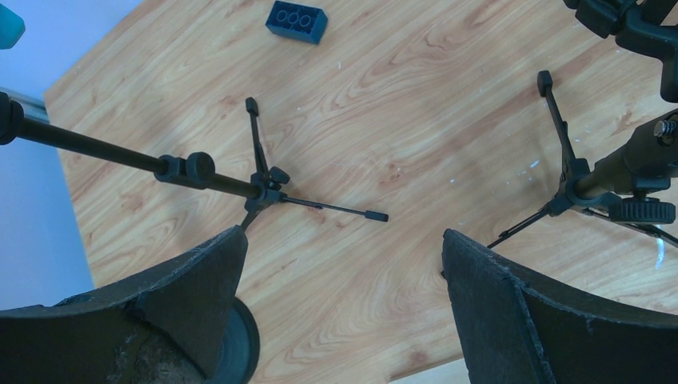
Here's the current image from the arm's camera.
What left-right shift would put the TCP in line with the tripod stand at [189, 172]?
Left by 102 mm.
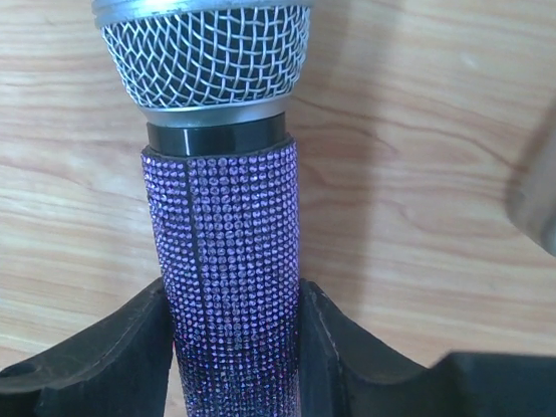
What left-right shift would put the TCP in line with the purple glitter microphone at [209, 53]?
Left by 2 mm.
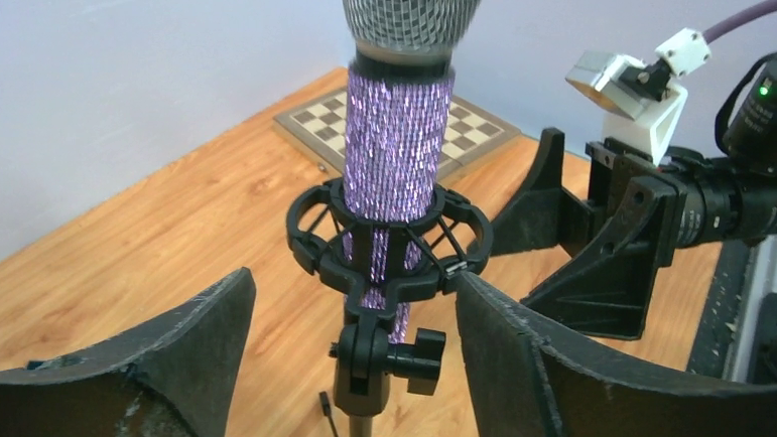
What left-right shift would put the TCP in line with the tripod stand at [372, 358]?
Right by 6 mm.
